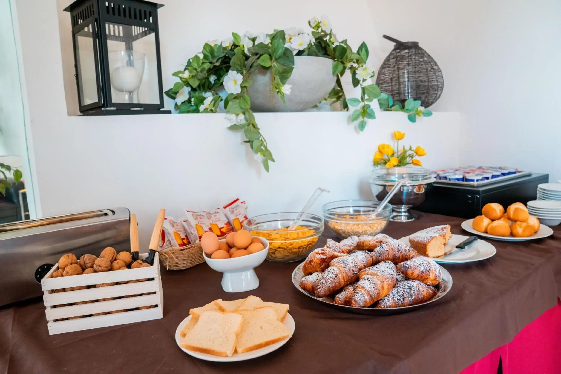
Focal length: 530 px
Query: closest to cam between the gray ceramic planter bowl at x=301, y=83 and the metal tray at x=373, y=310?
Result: the metal tray
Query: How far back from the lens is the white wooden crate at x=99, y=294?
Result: approx. 109.8 cm
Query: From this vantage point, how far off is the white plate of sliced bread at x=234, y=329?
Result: approx. 100.3 cm
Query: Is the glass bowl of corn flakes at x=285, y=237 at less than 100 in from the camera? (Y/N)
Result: Y
